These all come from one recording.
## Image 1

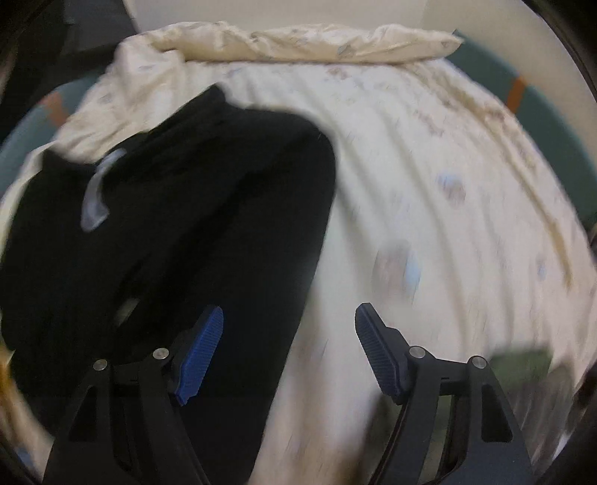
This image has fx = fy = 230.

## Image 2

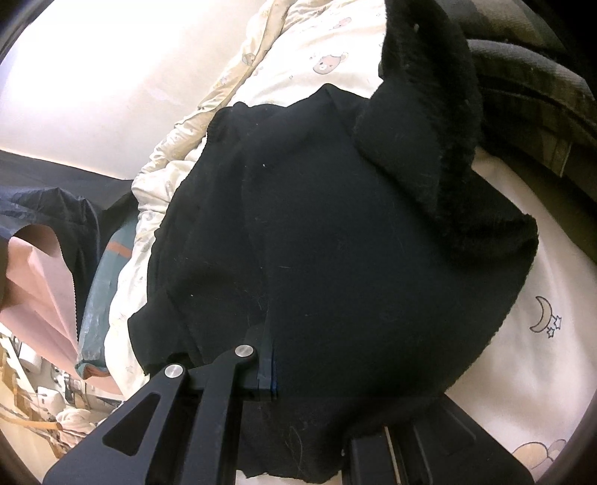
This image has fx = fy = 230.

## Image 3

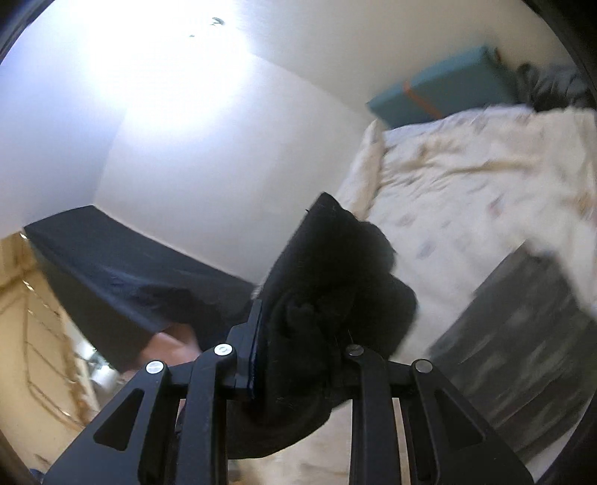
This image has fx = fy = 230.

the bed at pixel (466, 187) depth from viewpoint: 0.469 m
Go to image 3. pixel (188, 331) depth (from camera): 0.926 m
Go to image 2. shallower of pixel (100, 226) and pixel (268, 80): pixel (268, 80)
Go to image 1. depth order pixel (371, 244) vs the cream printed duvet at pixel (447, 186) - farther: the cream printed duvet at pixel (447, 186)
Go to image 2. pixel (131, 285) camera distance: 0.471 m
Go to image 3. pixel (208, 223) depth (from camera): 1.575 m
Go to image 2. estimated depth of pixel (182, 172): 0.654 m
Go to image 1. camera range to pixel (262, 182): 0.217 m
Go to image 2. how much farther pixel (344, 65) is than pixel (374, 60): 0.034 m
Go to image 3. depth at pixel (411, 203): 0.695 m
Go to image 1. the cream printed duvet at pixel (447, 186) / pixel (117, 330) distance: 0.422 m
